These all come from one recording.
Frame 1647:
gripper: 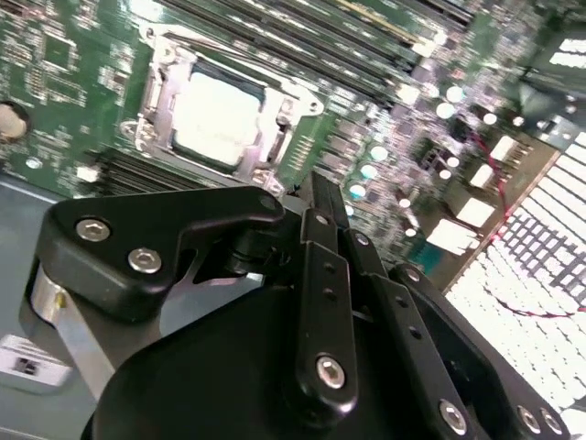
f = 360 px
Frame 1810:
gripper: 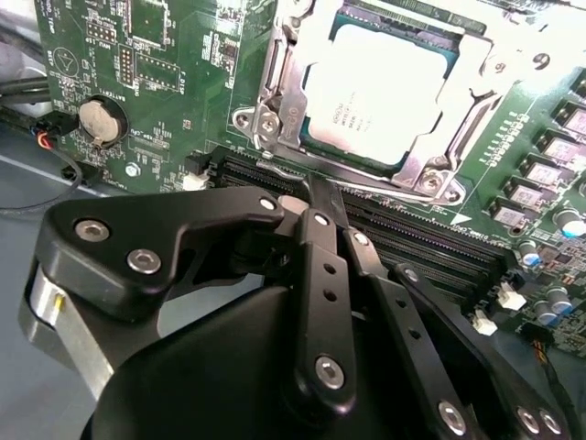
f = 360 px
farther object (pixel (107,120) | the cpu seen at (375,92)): pixel (107,120)
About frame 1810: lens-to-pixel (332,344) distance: 7 cm
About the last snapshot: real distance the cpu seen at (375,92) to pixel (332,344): 9 cm
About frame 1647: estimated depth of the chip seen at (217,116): 20 cm
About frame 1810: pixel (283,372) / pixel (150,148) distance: 14 cm
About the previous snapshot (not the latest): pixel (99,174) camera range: 22 cm
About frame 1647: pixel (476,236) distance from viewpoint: 21 cm
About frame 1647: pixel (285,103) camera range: 20 cm
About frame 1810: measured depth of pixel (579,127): 12 cm
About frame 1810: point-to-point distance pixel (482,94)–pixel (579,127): 3 cm
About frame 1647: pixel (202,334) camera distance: 7 cm
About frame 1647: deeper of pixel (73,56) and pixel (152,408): pixel (73,56)
